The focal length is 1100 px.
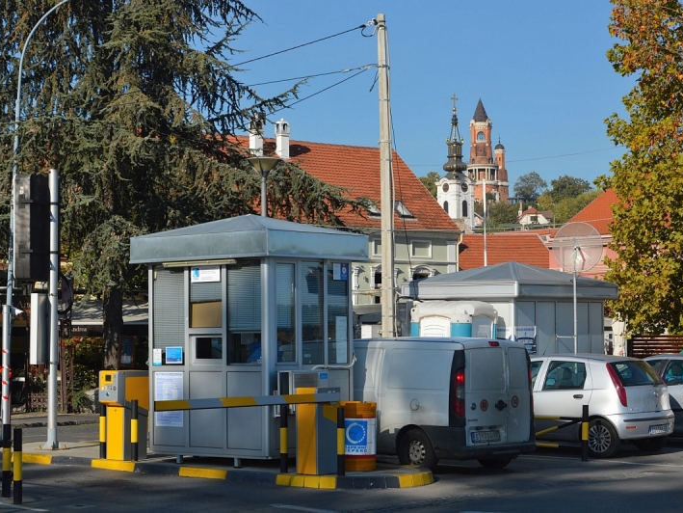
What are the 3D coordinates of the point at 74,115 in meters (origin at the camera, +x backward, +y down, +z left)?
(-26.09, -3.35, 6.33)

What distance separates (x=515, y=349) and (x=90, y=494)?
5.69 m

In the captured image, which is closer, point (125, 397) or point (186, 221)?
point (125, 397)

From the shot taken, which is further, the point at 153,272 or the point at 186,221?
the point at 186,221

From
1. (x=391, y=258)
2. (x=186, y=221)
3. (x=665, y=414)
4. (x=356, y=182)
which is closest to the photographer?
(x=665, y=414)

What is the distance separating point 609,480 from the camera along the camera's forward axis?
13570 mm

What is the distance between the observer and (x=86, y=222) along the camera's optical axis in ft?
85.3

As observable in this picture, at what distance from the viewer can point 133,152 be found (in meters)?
24.5

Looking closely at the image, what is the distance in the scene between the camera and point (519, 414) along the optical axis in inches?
563

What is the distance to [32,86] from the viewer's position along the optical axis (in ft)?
90.7

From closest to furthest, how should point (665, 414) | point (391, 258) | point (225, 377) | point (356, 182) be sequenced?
point (225, 377)
point (665, 414)
point (391, 258)
point (356, 182)

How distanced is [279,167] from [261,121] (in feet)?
5.14

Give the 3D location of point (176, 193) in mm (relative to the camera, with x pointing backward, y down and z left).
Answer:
(-27207, -1562, 4077)

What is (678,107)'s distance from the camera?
1102 inches

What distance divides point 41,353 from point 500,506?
768 centimetres

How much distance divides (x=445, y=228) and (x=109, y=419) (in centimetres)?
6129

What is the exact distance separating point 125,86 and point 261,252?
536 inches

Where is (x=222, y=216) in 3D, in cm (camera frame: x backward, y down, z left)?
(-2697, -98, 293)

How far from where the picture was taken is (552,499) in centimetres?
1175

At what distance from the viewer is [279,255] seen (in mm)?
13918

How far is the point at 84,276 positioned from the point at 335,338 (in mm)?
11996

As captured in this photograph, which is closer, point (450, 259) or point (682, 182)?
point (682, 182)

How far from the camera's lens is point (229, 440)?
14.0m
